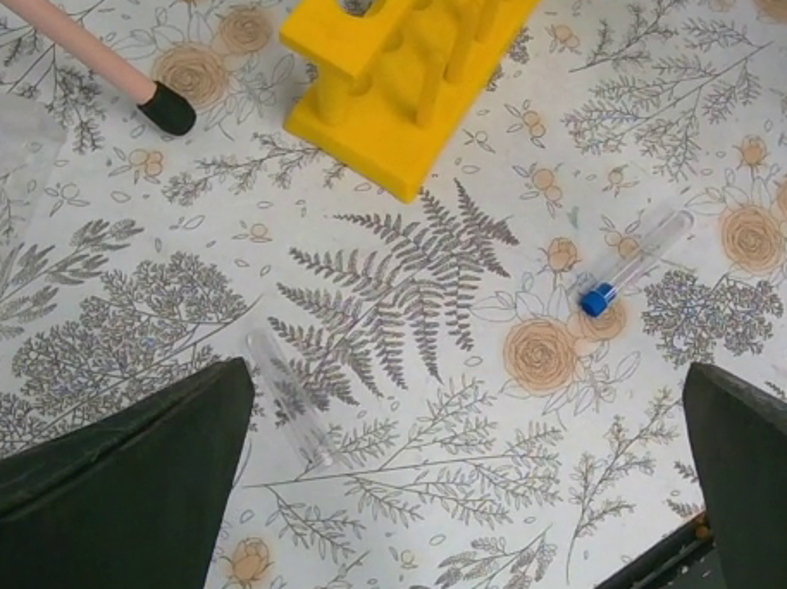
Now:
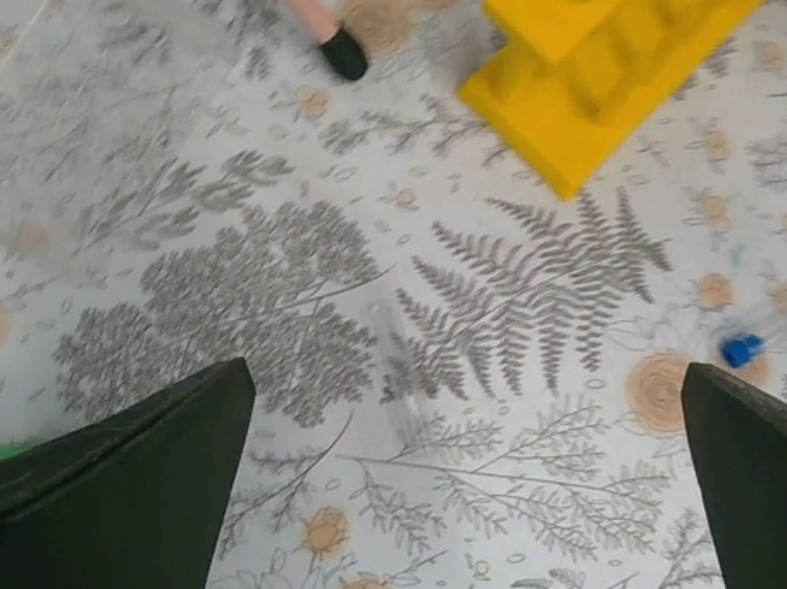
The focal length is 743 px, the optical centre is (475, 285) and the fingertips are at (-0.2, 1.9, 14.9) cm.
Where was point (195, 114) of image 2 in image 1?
[33, 197]
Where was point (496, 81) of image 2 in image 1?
[318, 107]
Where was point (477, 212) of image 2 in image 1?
[329, 230]
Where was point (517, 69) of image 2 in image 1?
[333, 92]
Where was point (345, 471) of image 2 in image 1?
[255, 500]
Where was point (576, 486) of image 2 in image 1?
[477, 459]
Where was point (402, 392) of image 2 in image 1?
[294, 412]
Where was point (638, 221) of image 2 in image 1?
[478, 206]
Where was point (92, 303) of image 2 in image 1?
out of view
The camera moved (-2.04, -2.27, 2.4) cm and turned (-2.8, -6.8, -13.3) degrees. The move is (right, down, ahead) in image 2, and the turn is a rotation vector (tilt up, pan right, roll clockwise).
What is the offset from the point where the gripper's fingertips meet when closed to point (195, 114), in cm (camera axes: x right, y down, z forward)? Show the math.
Match in image 1: (33, 197)
Lens distortion: small
Corrected for the turn = (33, 197) rotated by (2.8, 6.8, 13.3) degrees = (175, 81)
Parallax in y = 81 - 114 = -33 px
Pixels from centre = 81 - 285 = -204 px
Depth = (focal length · move down - pixels from centre · move ahead) / parallax = (743 · (-2.27) - (-204) · 2.4) / (-33) = (-1686.61 - (-489.6)) / (-33) = -1197.01 / (-33) = 36.3 cm
Right of the camera = (x - centre x) · depth / focal length = (195 - 475) · 36.3 / 743 = -13.7 cm
Down from the camera = (y - centre y) · depth / focal length = (114 - 285) · 36.3 / 743 = -8.4 cm
From the fingertips = (right, down, depth) - fingertips = (-13.7, -8.4, 36.3) - (-0.2, 1.9, 14.9) = (-13.5, -10.3, 21.4) cm
Between the fingers? no
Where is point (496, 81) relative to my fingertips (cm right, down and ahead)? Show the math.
Match in image 1: (318, 107)
Lens distortion: small
Corrected for the turn = (318, 107) rotated by (2.8, 6.8, 13.3) degrees = (455, 50)
Parallax in x = 455 - 496 = -41 px
Pixels from centre = 455 - 475 = -20 px
Depth = (focal length · move right - pixels from centre · move ahead) / parallax = (743 · (-2.04) - (-20) · 2.4) / (-41) = (-1515.72 - (-48)) / (-41) = -1467.72 / (-41) = 35.8 cm
Right of the camera = (x - centre x) · depth / focal length = (496 - 475) · 35.8 / 743 = 1.0 cm
Down from the camera = (y - centre y) · depth / focal length = (81 - 285) · 35.8 / 743 = -9.8 cm
From the fingertips = (right, down, depth) - fingertips = (1.0, -9.8, 35.8) - (-0.2, 1.9, 14.9) = (1.2, -11.7, 20.9) cm
Between the fingers? no
